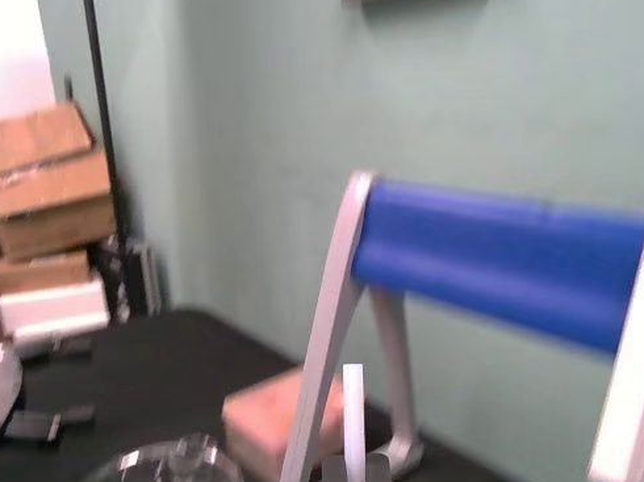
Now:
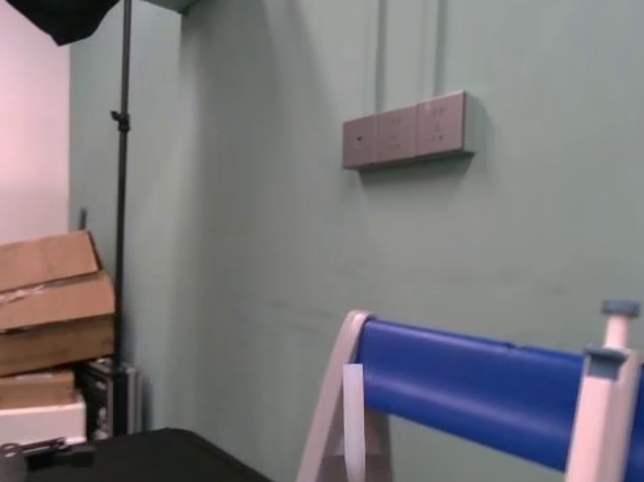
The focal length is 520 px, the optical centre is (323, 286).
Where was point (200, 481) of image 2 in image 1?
[214, 359]
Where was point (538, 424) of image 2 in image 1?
[579, 306]
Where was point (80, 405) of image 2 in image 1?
[98, 284]
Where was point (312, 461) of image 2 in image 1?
[319, 348]
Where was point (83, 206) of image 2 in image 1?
[66, 72]
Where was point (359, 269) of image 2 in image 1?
[367, 125]
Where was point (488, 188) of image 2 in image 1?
[516, 13]
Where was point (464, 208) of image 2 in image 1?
[486, 41]
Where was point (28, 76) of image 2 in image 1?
out of view
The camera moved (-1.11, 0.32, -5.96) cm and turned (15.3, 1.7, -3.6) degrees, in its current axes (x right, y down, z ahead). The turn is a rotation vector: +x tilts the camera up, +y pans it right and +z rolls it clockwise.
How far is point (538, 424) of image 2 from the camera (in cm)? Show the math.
Same point in image 1: (579, 306)
Lens distortion: small
With the camera's turn undone = (579, 306) rotated by (-15.3, -1.7, 3.6) degrees = (566, 465)
Parallax in y = 465 − 424 = 41 px
Pixels from centre = 465 − 286 = 179 px
Depth = (focal length × move down − pixels from centre × move ahead) / parallax = (520 × 0.32 − 179 × (-5.96)) / 41 = (166.4 − (-1066.84)) / 41 = 1233.24 / 41 = 30.1 cm
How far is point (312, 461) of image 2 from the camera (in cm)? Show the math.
Same point in image 1: (319, 348)
Lens distortion: small
With the camera's turn undone = (319, 348) rotated by (-15.3, -1.7, 3.6) degrees = (294, 496)
Parallax in y = 496 − 461 = 35 px
Pixels from centre = 496 − 286 = 210 px
Depth = (focal length × move down − pixels from centre × move ahead) / parallax = (520 × 0.32 − 210 × (-5.96)) / 35 = (166.4 − (-1251.6)) / 35 = 1418 / 35 = 40.5 cm
